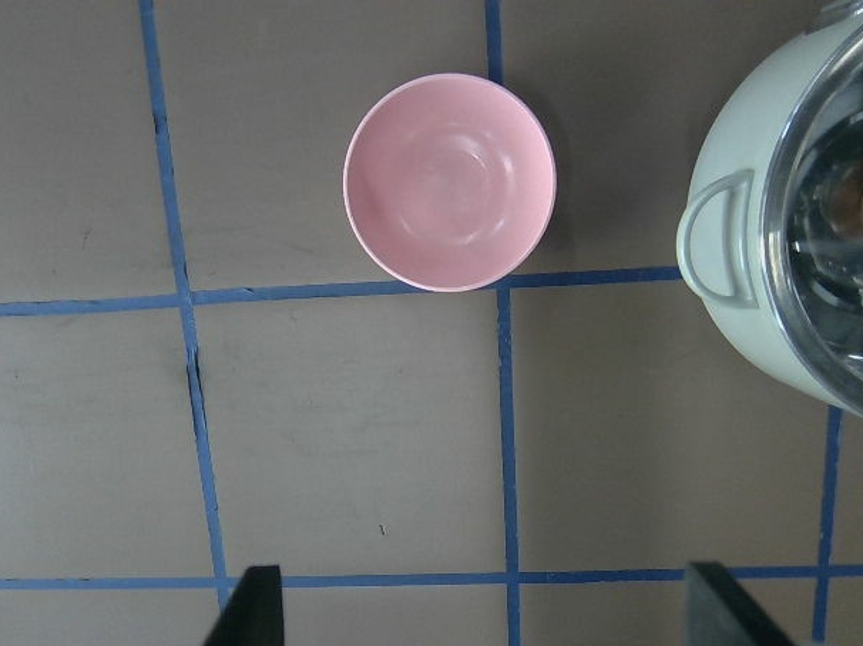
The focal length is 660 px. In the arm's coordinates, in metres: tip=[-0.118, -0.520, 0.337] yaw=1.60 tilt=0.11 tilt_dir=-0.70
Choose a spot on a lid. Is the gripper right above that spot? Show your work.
Lid: at (820, 192)
Spot straight below the gripper: (478, 336)
Error right in the image ≈ 0.211 m
Error up in the image ≈ 0.100 m
Image right, in the arm's axes = (cos(yaw), sin(yaw)) = (cos(1.60), sin(1.60)) = (-0.029, 1.000)
Image up, in the arm's axes = (-sin(yaw), cos(yaw)) = (-1.000, -0.029)
Move = error right × image right + error up × image up = 0.211 × (-0.029, 1.000) + 0.100 × (-1.000, -0.029) = (-0.106, 0.208) m
Goal = tip + move = (-0.118, -0.520) + (-0.106, 0.208) = (-0.224, -0.312) m
Distance to move = √((-0.106)² + 0.208²) = 0.233 m
Lined up (within 0.02 m)? 0.233 ≥ 0.02, so no
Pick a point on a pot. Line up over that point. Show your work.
Pot: at (776, 234)
Spot straight below the gripper: (478, 336)
Error right in the image ≈ 0.152 m
Error up in the image ≈ 0.077 m
Image right, in the arm's axes = (cos(yaw), sin(yaw)) = (cos(1.60), sin(1.60)) = (-0.029, 1.000)
Image up, in the arm's axes = (-sin(yaw), cos(yaw)) = (-1.000, -0.029)
Move = error right × image right + error up × image up = 0.152 × (-0.029, 1.000) + 0.077 × (-1.000, -0.029) = (-0.081, 0.150) m
Goal = tip + move = (-0.118, -0.520) + (-0.081, 0.150) = (-0.199, -0.370) m
Distance to move = √((-0.081)² + 0.150²) = 0.170 m
Already lined up (within 0.02 m)? 0.170 ≥ 0.02, so no
